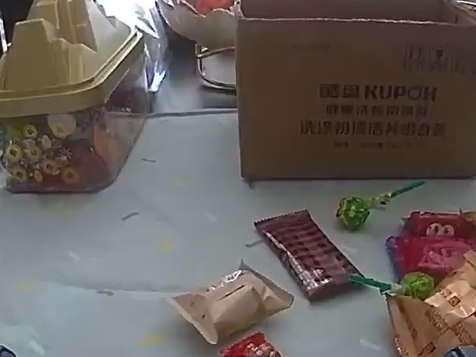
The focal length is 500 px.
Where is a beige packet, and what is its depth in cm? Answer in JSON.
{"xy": [231, 303], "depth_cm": 28.9}
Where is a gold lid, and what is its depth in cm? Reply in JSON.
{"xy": [68, 101], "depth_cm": 40.3}
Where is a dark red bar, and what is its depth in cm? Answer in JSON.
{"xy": [306, 254], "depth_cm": 35.1}
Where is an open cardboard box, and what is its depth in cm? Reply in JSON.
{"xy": [366, 97], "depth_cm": 40.2}
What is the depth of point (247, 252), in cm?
37.0
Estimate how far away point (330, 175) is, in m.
0.448
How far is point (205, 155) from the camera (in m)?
0.503
